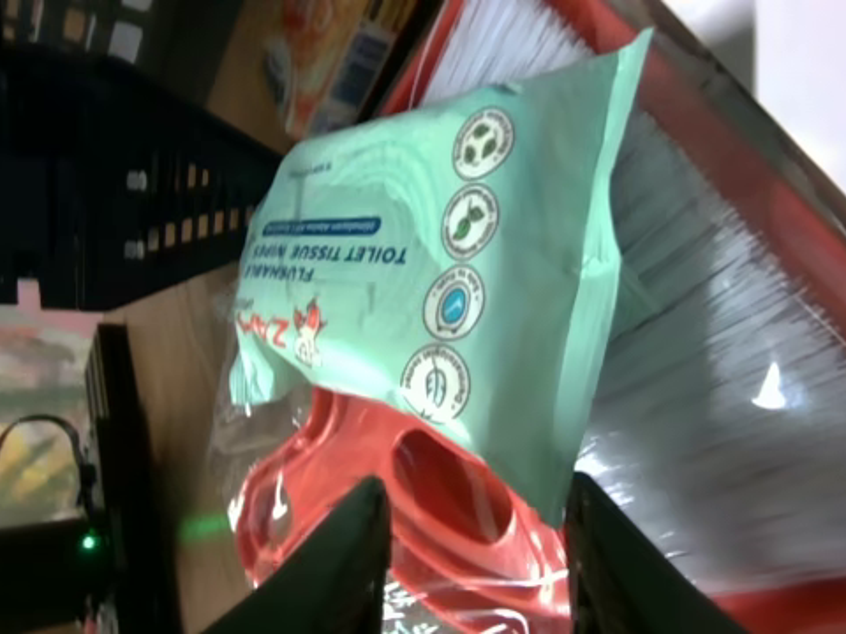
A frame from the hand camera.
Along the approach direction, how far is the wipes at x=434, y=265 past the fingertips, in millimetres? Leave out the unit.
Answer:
42
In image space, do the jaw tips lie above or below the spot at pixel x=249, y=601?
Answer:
Above.
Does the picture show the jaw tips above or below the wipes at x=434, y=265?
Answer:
Below.
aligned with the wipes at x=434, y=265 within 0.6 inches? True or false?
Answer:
False.
